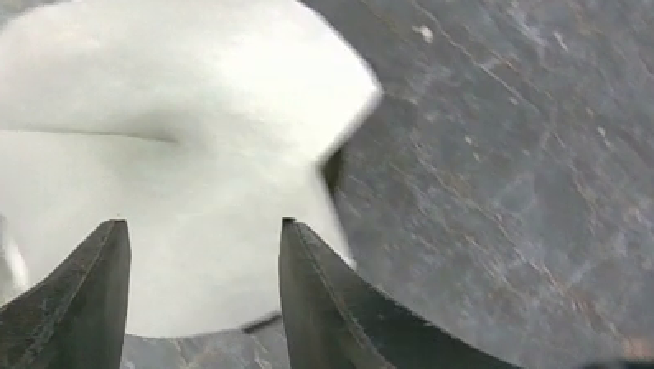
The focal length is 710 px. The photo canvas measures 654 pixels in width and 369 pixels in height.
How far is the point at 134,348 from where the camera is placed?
39.6 centimetres

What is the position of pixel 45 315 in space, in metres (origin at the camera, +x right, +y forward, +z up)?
(-0.037, 0.090, -0.017)

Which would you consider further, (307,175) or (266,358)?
(266,358)

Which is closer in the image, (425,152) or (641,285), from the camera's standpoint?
(425,152)

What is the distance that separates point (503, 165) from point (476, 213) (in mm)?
31

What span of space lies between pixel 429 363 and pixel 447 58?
0.339 m

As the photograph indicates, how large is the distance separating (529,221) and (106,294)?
35.4 centimetres

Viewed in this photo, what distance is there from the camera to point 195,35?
0.584ft

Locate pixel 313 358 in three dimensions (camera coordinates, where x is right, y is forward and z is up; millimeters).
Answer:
(-2, 104, -25)

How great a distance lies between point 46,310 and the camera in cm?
9.2

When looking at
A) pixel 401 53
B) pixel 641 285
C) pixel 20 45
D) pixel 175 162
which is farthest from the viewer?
pixel 641 285

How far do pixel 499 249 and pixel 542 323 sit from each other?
0.054 metres

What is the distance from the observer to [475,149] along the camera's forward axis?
416 millimetres

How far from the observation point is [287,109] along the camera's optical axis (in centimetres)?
19.0

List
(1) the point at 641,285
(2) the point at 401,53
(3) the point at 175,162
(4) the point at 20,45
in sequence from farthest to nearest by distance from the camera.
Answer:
1. (1) the point at 641,285
2. (2) the point at 401,53
3. (3) the point at 175,162
4. (4) the point at 20,45

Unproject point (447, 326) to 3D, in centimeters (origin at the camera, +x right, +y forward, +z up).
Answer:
(6.8, 43.5, -8.3)

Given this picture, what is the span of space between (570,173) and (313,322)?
1.172ft

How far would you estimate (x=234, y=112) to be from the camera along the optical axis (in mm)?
187

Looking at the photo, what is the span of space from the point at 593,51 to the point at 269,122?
28.7cm

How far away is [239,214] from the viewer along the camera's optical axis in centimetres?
19.2

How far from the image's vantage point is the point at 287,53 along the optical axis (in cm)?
18.5

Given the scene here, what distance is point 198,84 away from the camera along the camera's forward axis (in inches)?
7.18

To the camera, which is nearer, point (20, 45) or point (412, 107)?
point (20, 45)
